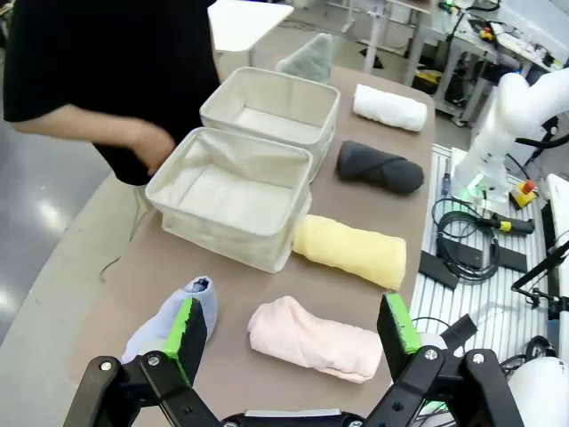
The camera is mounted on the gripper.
> How much distance separates the camera from the spot at (119, 200)? Reply in plain English.
Around 173.6 cm.
> Would you say the spot at (336, 262) or the spot at (462, 314) is farther from the camera? Reply in plain English.
I'd go with the spot at (462, 314).
> How far is the spot at (452, 370) from where the picture was taken? Reply in plain English.
8.7 cm.
> Estimate how far from the lens the spot at (498, 231) is. Reply in plain English.
Close to 85.8 cm.
> Taking 100 cm as the threshold, is the spot at (411, 85) beyond it from the camera?
Yep.
> Using depth, how far is the spot at (462, 314) from the spot at (411, 85)? Reply in plain English.
Looks like 216.8 cm.
